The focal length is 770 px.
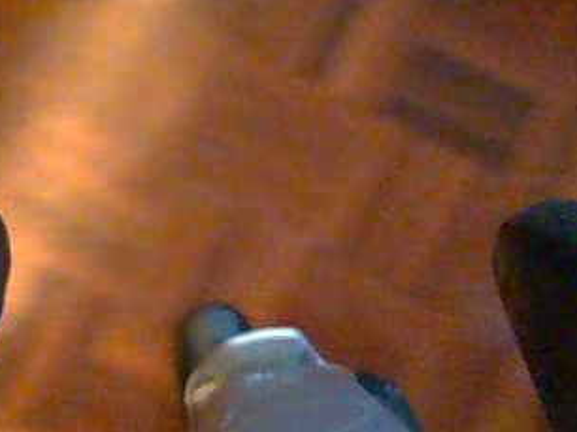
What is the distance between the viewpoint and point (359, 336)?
668 mm

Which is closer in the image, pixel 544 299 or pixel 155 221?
pixel 544 299

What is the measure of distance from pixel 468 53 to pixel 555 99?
0.277 feet

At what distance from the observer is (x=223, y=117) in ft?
2.168

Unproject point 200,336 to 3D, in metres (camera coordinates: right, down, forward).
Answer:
(-0.072, 0.095, 0.603)

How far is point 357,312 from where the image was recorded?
0.668 metres

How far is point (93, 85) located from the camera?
651 mm

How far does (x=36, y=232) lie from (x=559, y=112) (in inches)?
18.24

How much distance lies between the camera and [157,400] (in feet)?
2.099

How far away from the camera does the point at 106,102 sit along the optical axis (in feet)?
2.131

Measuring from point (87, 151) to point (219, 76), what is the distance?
0.132 meters

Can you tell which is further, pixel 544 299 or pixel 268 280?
pixel 268 280

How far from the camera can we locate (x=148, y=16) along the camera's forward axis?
2.132 ft

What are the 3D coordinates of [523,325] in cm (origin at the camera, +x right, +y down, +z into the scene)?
(3.0, 1.4, 10.3)

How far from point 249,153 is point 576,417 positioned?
1.901 ft

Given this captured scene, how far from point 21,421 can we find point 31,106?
272mm

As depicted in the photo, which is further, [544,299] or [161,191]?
[161,191]

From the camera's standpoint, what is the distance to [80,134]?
25.29 inches

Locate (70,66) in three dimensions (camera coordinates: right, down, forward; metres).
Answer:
(-0.194, -0.131, 0.653)

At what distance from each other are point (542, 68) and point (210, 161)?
0.298 meters

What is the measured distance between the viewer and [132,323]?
2.114 feet
